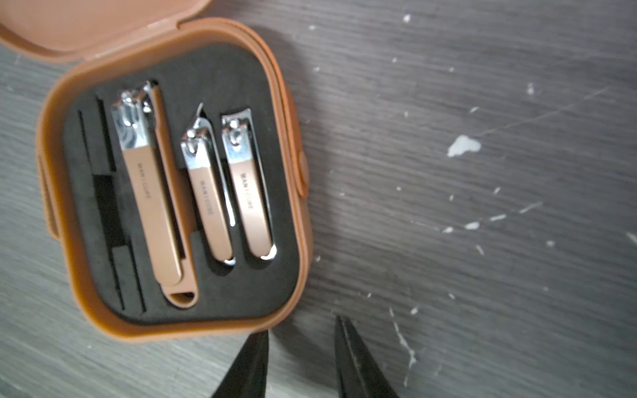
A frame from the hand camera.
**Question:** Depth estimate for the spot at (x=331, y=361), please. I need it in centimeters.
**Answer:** About 9.9 cm.

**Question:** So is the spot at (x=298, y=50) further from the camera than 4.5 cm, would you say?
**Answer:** Yes.

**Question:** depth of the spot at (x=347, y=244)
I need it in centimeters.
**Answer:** About 9.4 cm.

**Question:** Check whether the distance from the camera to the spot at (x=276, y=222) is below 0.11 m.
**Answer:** Yes.

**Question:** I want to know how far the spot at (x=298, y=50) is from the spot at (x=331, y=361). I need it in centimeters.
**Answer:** About 12.5 cm.

